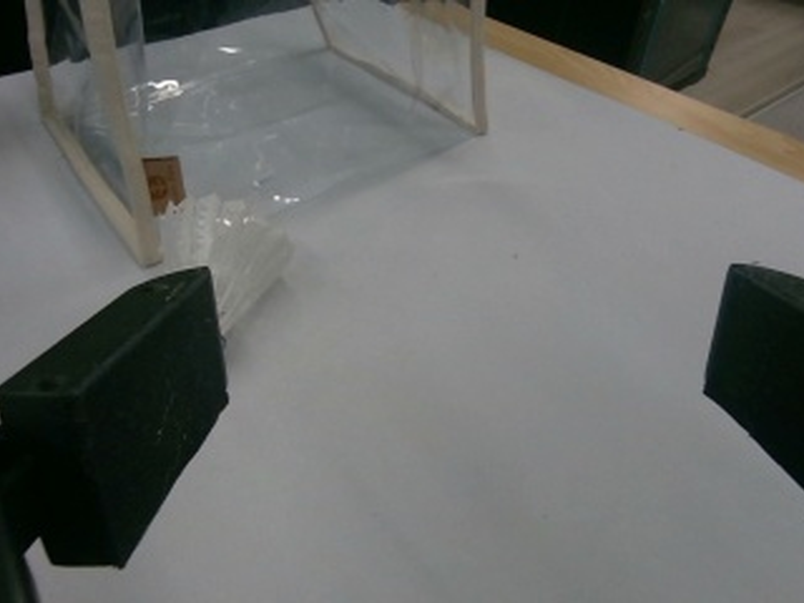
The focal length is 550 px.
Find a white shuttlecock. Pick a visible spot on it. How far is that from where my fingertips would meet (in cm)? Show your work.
Where the fingertips would meet: at (469, 343), depth ≈ 11.2 cm
White shuttlecock: at (214, 234), depth ≈ 25.0 cm
Ahead = object depth − fingertip depth = 25.0 − 11.2 = 13.8 cm
Right of the fingertips ≈ -10.6 cm
Down from the fingertips ≈ -4.0 cm
Distance = √(ahead² + right² + down²) = √(13.8² + (-10.6)² + (-4.0)²) = 17.9 cm
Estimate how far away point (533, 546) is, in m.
0.197
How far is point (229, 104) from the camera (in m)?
0.433
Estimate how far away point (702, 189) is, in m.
0.356
